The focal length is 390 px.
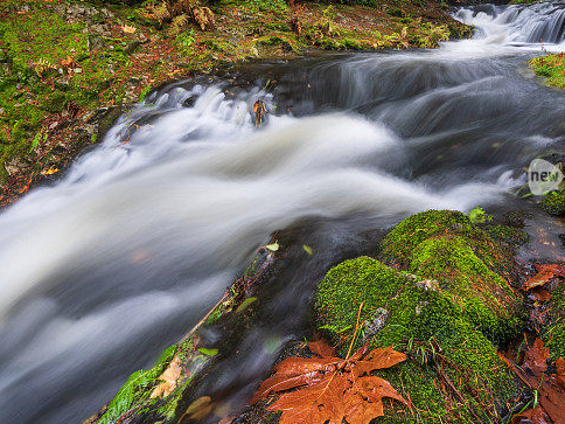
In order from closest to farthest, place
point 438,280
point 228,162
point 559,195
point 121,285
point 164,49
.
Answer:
1. point 438,280
2. point 559,195
3. point 121,285
4. point 228,162
5. point 164,49

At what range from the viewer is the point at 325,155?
507 cm

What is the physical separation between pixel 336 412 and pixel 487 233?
1688 millimetres

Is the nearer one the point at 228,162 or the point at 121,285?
the point at 121,285

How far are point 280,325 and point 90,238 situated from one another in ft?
8.99

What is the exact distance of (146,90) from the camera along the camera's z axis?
5962 millimetres

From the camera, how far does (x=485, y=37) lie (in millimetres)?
11553

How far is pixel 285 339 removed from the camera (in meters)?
2.02

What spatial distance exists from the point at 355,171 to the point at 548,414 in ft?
11.2

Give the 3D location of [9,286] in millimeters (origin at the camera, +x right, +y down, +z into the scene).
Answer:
(-2335, 624, 3763)

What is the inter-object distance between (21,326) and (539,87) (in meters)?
6.80

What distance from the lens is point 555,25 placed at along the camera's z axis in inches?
407

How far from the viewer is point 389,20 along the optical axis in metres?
10.6

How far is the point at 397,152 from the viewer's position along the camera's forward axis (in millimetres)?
4845

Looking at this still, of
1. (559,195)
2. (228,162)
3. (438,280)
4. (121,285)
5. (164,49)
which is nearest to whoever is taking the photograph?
(438,280)

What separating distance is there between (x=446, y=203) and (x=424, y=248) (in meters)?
1.57

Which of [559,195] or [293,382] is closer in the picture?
[293,382]

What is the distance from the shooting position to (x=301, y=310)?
219 centimetres

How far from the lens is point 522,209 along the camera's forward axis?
2888mm

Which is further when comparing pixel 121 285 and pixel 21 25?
pixel 21 25

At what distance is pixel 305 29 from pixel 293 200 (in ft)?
17.5

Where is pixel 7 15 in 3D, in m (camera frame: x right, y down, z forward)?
(-3.95, -2.88, 5.93)

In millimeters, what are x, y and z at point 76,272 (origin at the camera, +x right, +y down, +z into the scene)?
(-1766, 507, 3708)
